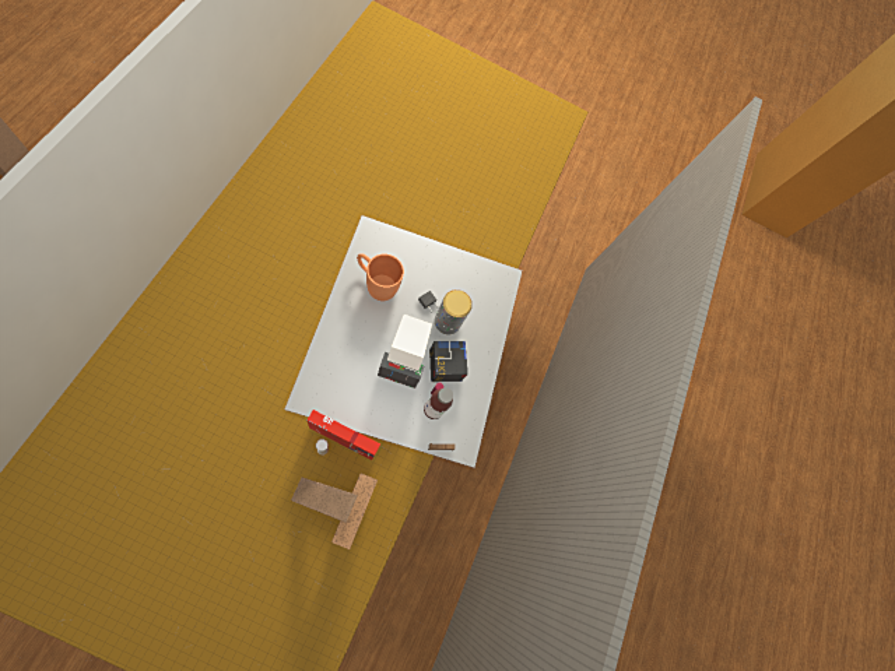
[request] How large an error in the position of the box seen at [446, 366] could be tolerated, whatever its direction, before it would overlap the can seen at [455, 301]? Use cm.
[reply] 3.7
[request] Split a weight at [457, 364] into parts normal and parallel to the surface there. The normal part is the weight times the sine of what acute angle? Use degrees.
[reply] 90
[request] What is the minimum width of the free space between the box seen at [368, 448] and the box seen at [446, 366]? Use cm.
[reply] 19.5
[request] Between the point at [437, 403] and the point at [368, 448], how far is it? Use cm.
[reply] 16.2
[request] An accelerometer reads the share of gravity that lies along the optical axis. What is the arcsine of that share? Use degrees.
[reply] 68
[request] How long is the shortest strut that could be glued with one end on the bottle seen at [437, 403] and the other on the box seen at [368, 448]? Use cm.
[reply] 13.1
